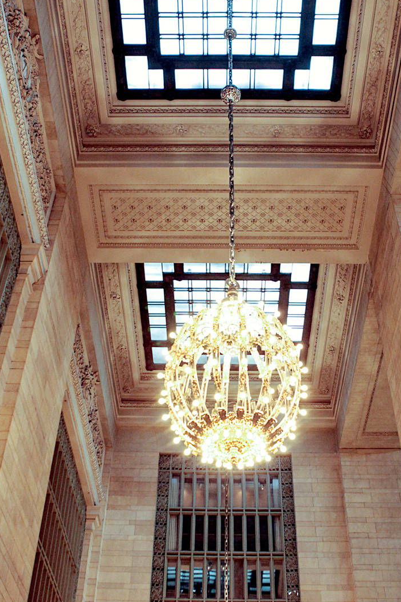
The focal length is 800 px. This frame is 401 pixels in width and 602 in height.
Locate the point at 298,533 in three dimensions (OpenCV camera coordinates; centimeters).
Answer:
(124, 293, 1004)

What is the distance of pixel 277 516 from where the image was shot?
10.3 metres

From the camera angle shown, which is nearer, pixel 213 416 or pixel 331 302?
pixel 213 416

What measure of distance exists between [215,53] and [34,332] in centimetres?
320

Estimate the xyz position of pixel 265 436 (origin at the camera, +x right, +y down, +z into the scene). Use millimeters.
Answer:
(384, 803, 4718)

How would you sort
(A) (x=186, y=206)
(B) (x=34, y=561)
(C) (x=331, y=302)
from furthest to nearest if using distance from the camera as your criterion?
1. (C) (x=331, y=302)
2. (A) (x=186, y=206)
3. (B) (x=34, y=561)

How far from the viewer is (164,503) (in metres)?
10.4

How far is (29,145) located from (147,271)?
337 centimetres

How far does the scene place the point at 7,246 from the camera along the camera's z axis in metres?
6.30

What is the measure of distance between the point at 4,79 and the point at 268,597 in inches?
266

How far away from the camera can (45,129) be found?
7.09 m

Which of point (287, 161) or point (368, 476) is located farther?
point (368, 476)

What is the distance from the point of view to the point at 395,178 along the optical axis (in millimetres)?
7328

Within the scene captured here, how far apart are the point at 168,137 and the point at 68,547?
4573 millimetres

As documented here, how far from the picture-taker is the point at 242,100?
7857 mm

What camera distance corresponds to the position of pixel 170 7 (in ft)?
23.9

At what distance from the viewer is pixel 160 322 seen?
34.1 ft

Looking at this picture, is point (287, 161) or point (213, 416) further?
point (287, 161)

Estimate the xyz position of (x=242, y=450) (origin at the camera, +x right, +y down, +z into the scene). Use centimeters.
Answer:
(24, 87, 463)

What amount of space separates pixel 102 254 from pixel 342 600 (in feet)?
16.4

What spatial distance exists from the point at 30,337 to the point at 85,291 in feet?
7.57

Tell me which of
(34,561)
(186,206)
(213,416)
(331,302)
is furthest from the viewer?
(331,302)

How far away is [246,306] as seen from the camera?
5.37 meters
